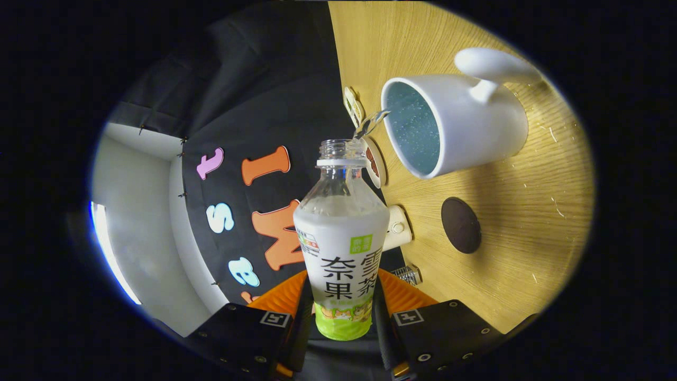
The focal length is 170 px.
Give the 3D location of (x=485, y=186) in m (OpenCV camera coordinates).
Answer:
(0.152, -0.014, 0.137)

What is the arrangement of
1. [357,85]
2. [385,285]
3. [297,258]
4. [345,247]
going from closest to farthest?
[345,247] < [385,285] < [357,85] < [297,258]

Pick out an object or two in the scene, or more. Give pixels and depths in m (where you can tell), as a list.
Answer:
- round dark brown coaster (461, 225): 0.202 m
- wooden table (529, 222)
- white mug (465, 127): 0.064 m

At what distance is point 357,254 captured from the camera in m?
0.088

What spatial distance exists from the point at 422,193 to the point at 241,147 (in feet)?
3.172

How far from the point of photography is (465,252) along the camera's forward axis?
197 millimetres

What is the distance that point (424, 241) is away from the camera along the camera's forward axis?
365 mm

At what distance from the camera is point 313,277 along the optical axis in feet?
0.330

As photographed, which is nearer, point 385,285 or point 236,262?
point 385,285

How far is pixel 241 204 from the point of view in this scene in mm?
822

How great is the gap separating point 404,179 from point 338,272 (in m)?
0.350

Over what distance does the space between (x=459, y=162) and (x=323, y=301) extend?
13.8cm

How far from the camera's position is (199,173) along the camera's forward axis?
89.8 centimetres

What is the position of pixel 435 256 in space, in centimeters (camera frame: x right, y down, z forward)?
(20.1, 14.6, 31.6)

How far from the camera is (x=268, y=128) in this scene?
32.65 inches

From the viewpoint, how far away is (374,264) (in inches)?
3.92

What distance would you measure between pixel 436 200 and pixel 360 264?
0.234 meters

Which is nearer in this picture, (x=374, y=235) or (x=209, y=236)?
(x=374, y=235)
